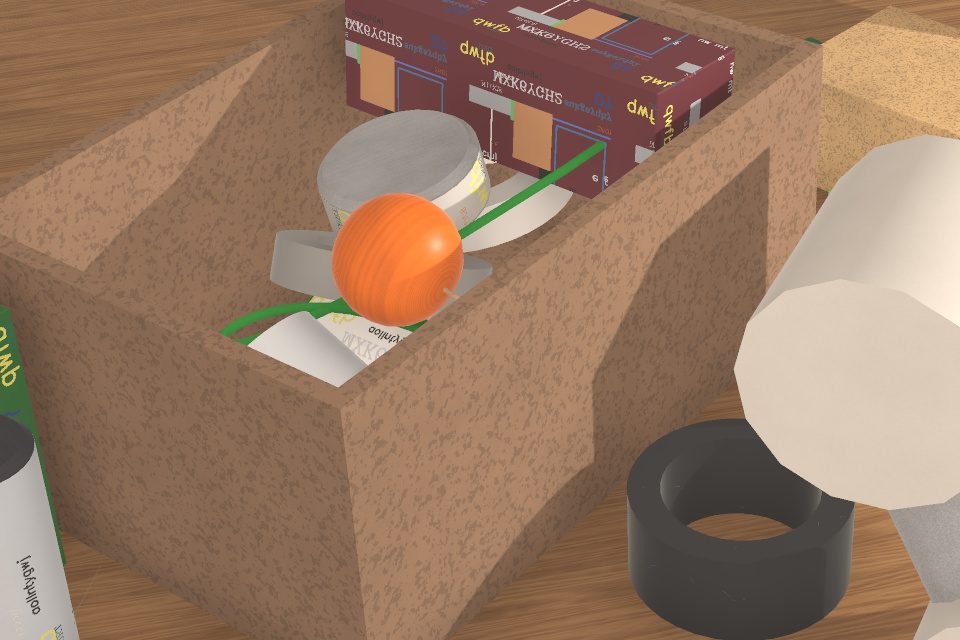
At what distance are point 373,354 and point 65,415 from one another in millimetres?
163

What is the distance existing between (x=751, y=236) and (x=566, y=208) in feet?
0.61

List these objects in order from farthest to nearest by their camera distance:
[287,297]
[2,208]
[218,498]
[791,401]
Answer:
[287,297], [2,208], [218,498], [791,401]

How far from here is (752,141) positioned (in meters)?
1.05

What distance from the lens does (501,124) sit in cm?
108.2

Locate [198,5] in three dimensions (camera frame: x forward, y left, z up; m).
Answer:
(1.543, 0.212, 0.236)

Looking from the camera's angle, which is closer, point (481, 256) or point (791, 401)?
point (791, 401)

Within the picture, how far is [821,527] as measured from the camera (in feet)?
3.10

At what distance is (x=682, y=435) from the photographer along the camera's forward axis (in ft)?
3.30

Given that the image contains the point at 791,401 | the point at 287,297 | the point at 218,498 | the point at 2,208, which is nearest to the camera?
the point at 791,401

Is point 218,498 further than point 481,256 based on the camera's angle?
No

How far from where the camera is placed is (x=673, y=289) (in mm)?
1030

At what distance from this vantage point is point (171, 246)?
1099mm

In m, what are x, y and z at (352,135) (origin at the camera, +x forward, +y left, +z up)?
(1.063, 0.066, 0.096)

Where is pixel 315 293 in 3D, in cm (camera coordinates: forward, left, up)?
(103.2, 8.3, 1.3)

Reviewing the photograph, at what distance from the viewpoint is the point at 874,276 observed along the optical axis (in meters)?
0.66

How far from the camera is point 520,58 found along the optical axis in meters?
1.05

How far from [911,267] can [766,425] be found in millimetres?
80

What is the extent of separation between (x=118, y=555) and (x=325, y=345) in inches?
6.28

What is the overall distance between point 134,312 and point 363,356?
18.3cm

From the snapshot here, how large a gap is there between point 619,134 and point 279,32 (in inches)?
8.26

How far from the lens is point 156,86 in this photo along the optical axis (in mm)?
1440

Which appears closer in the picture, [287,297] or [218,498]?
[218,498]
